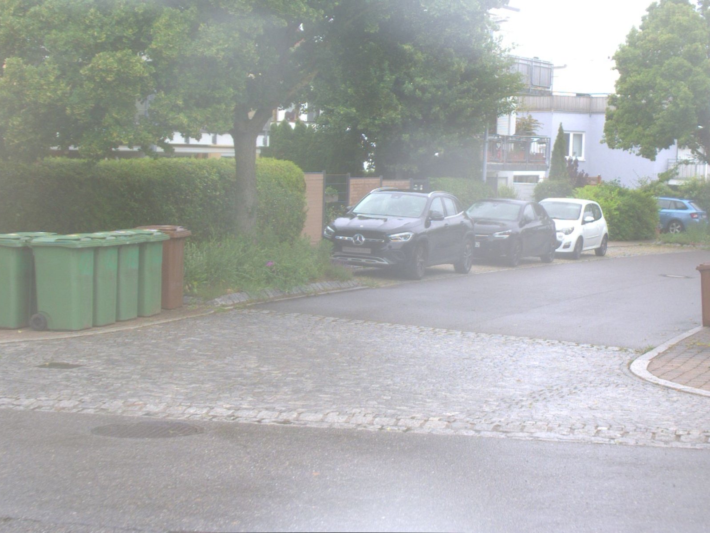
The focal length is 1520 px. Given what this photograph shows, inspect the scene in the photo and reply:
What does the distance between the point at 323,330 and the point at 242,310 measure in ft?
6.37

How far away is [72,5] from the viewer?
19044 millimetres

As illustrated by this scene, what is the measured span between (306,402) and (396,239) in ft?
49.4

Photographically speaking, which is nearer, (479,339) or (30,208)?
(479,339)

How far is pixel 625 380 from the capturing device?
593 inches

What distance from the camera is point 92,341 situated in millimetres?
16549

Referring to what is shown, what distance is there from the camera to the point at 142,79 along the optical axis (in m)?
18.6

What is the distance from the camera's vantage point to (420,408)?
12.0 meters

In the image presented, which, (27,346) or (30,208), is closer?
(27,346)

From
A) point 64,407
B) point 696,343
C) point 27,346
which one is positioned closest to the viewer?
point 64,407

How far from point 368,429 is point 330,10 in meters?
12.6

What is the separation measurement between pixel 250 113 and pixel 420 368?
818cm

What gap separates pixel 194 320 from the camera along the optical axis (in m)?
18.7

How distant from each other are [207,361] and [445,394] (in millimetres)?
3075

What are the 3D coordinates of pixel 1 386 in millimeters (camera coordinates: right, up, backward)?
(-3018, -1014, -12926)

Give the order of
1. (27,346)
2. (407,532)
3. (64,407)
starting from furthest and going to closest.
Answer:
(27,346), (64,407), (407,532)

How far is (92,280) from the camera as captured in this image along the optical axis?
1707 centimetres

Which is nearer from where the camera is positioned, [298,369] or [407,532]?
[407,532]

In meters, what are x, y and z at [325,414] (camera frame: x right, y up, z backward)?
(-0.22, -1.10, -11.41)

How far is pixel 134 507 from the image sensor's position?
8.25 meters

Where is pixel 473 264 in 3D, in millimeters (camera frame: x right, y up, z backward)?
(2326, 39, -29897)

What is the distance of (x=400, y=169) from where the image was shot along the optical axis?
138ft

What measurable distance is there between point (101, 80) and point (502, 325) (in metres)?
6.12
